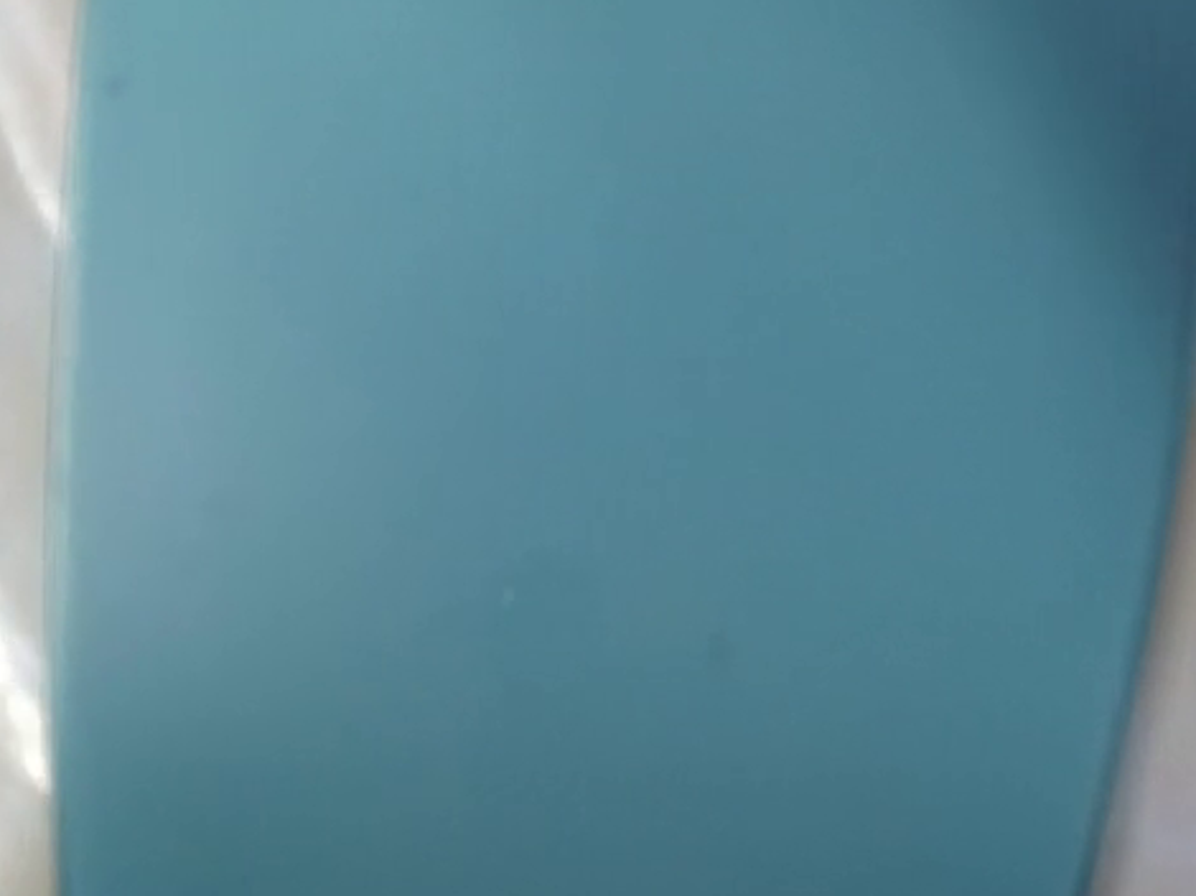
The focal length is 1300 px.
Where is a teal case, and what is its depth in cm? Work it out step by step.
Position in the image: (642, 207)
Endpoints: (67, 397), (1187, 397)
Span in the image = 1187 - 67 = 1120 px
Physical span ~ 7.6 cm
Depth = focal length * physical span / span in the image = 1300 * 7.6 / 1120 = 8.8 cm
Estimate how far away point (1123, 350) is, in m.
0.082
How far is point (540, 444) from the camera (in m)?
0.083
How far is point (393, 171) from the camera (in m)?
0.081
